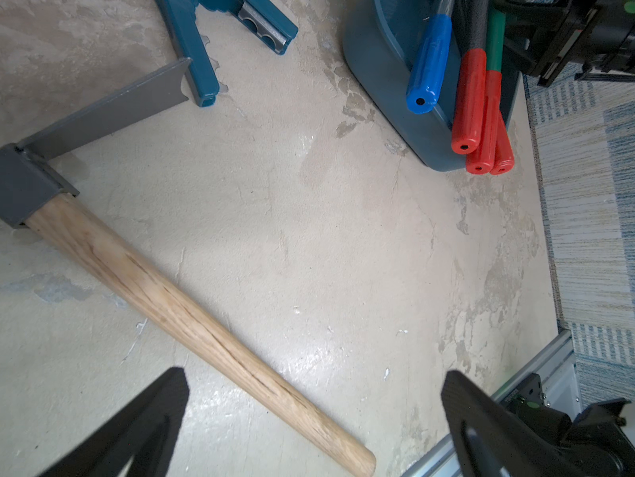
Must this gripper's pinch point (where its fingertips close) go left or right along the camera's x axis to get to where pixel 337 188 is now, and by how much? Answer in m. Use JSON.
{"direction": "right", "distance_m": 0.021}

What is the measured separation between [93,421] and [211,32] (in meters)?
0.282

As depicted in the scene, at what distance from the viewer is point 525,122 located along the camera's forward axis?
577mm

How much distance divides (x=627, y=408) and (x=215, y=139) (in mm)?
561

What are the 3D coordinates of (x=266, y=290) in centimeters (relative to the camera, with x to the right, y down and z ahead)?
(-4.5, 4.3, 23.6)

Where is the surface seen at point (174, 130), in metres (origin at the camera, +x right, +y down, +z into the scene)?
(-0.110, -0.078, 0.204)

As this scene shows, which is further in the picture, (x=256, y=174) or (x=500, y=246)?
(x=500, y=246)

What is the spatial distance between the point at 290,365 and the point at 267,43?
0.280 metres

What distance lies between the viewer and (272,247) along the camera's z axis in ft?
0.788

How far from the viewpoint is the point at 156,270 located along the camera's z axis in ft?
0.572

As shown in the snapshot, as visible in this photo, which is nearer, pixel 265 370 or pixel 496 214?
pixel 265 370

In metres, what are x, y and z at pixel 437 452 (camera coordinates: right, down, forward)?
(0.152, 0.252, 0.341)

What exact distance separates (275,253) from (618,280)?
716 mm

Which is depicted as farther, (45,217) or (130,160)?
(130,160)

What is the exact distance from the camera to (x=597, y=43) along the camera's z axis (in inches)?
11.16

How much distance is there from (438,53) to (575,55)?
202 millimetres

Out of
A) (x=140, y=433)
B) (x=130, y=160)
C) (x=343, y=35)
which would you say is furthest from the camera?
(x=343, y=35)

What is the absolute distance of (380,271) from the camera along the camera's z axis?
1.015 ft

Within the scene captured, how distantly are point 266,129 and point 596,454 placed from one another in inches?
20.40

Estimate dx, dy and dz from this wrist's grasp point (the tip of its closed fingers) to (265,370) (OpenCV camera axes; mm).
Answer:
(-41, 49, 115)

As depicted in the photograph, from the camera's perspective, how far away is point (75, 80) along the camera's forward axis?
0.570ft

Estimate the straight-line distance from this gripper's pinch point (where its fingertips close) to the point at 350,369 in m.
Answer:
0.201

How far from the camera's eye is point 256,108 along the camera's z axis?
9.48 inches

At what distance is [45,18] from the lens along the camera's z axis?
0.167m

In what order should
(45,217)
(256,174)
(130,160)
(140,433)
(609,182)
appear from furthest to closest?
(609,182), (256,174), (130,160), (45,217), (140,433)

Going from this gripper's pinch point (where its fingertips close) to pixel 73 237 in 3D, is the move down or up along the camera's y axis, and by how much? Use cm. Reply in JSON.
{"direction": "up", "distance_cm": 4.9}

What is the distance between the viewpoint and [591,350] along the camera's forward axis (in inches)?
22.84
